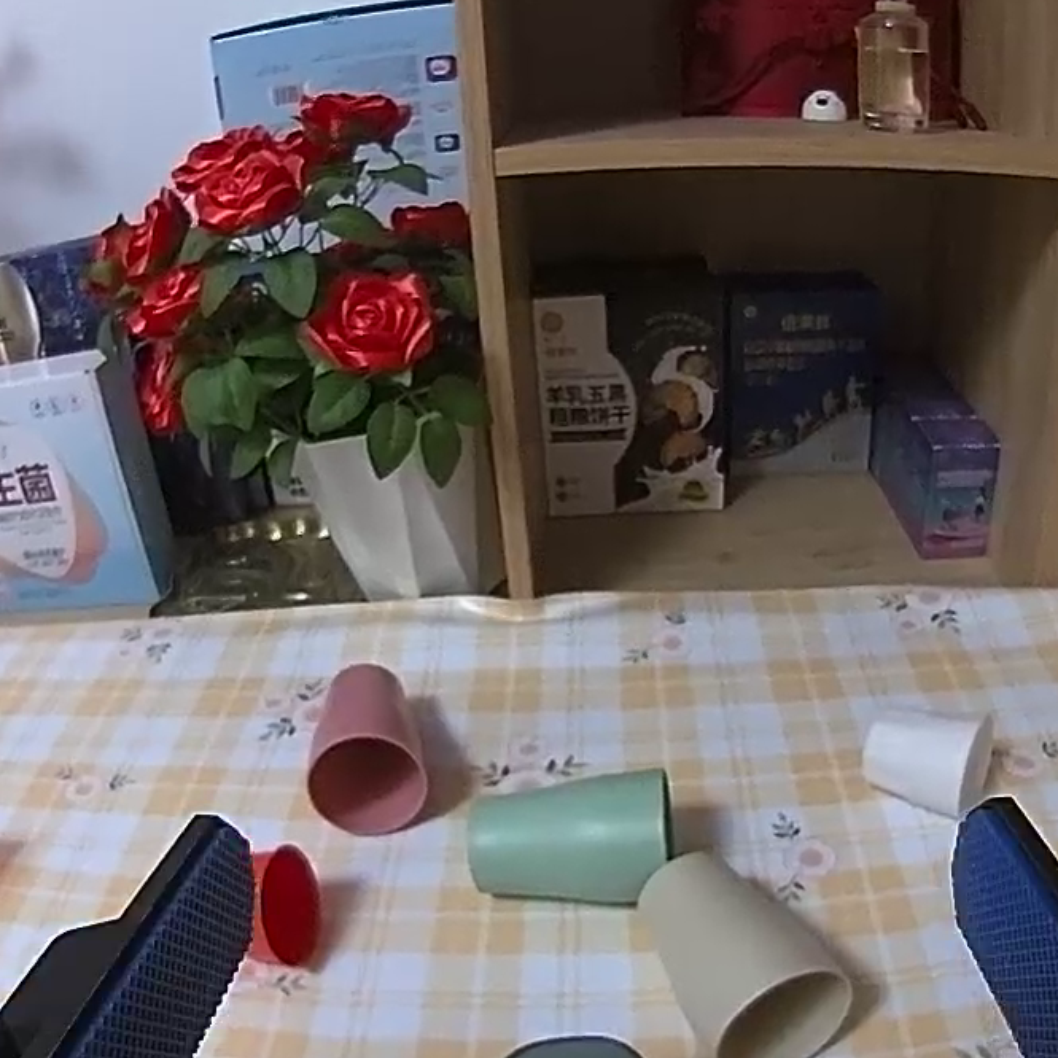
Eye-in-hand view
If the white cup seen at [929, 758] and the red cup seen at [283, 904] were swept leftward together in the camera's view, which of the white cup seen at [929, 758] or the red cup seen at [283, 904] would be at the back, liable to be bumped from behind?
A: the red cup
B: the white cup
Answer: B
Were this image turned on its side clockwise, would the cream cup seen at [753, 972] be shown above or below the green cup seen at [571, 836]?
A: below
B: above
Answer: A
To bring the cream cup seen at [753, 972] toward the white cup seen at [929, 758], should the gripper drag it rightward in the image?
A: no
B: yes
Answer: B
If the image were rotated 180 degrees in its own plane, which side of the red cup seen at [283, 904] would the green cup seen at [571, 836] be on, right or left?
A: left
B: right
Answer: A
